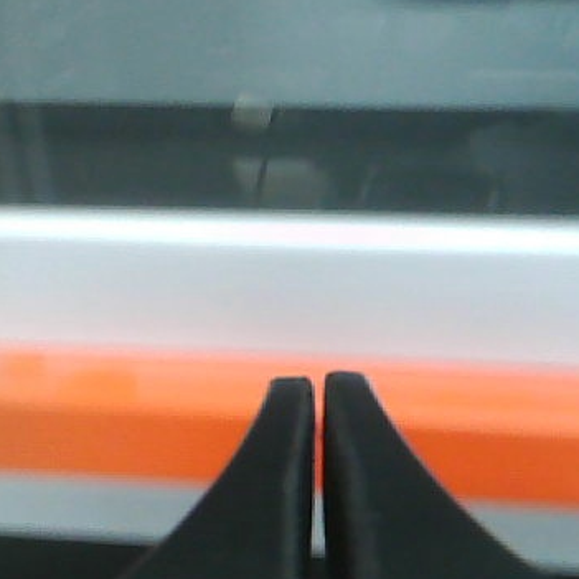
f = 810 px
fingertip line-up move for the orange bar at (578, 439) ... right 0.055 metres and down 0.029 metres
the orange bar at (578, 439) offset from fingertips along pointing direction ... 0.038 metres
